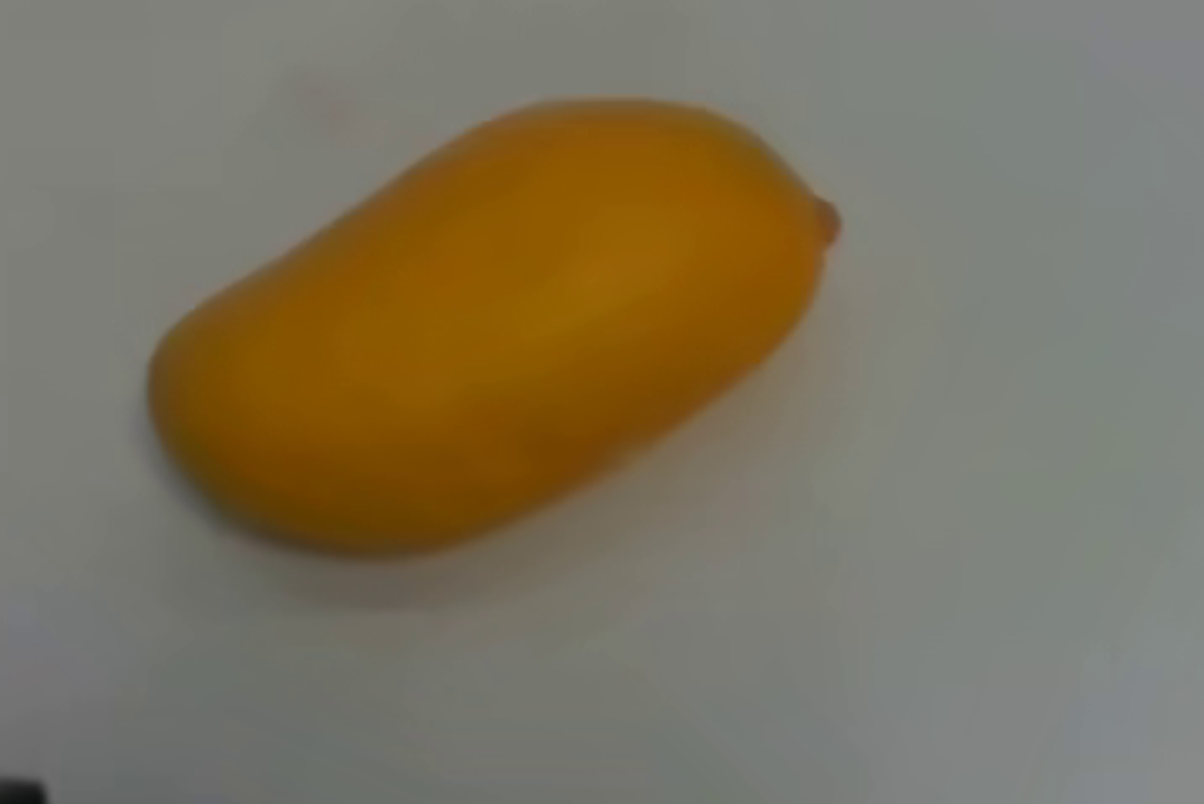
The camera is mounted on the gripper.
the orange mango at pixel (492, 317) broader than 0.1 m No.
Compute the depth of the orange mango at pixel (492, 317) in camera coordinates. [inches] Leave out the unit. 13.4
